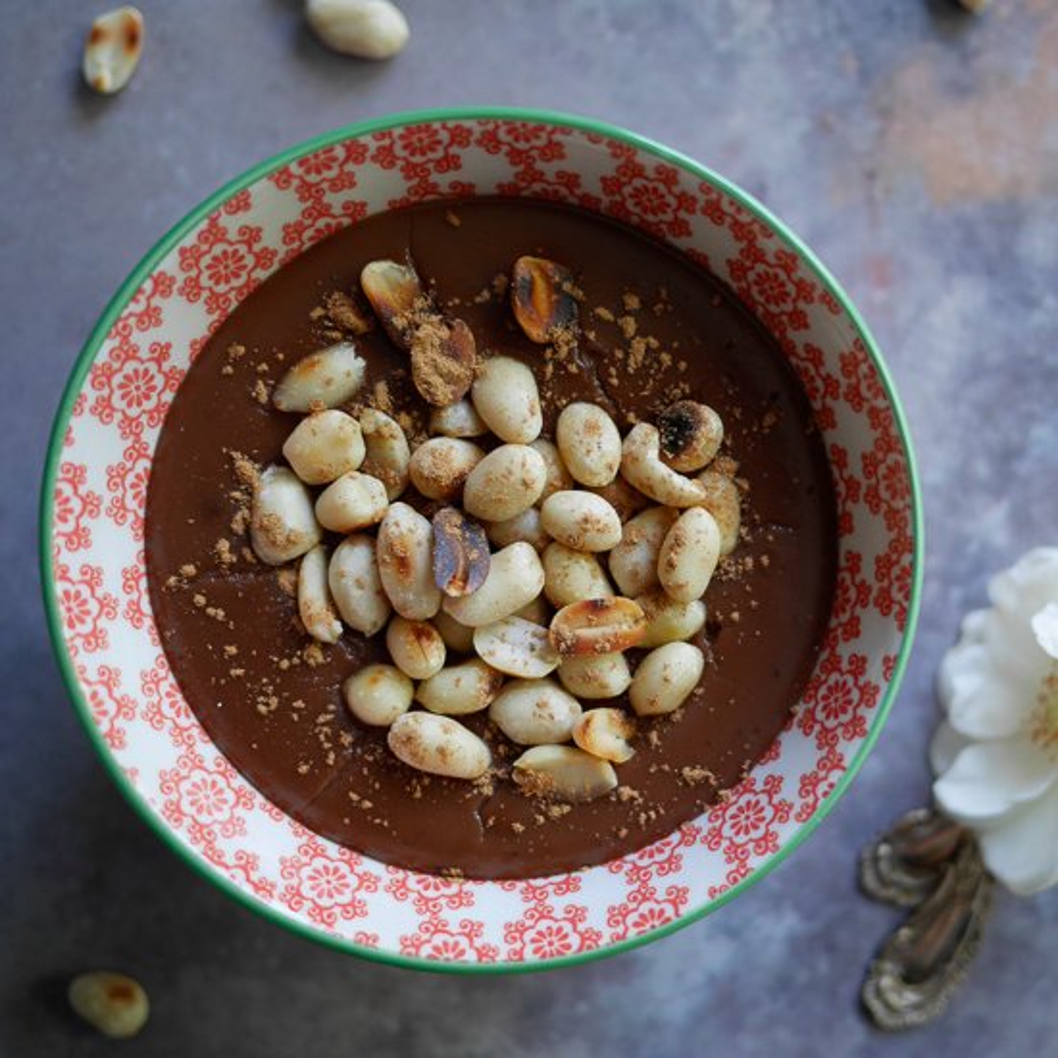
please estimate depth for the dessert in bowl at pixel [629, 358] -> About 29.4 cm from the camera.
How far is the roasted peanut at pixel [408, 562] from me, looking through this camera? -> About 29.0 cm from the camera.
In three-dimensional space, how far apart are the chocolate pudding at pixel [603, 366] and the dessert in bowl at pixel [629, 358]? -> About 0.4 cm apart.
In this image, is the pile of peanuts over 22 cm away from the camera? -> yes
Work out how far the roasted peanut at pixel [408, 562] is from the ceramic bowl at pixel [120, 579]. -> About 4.0 cm.
Distance between point [351, 262] and the pile of peanuts at pixel [501, 551] please -> Estimated: 4.5 cm.
I want to know how far the chocolate pudding is from the camera. -> Close to 29.5 cm.
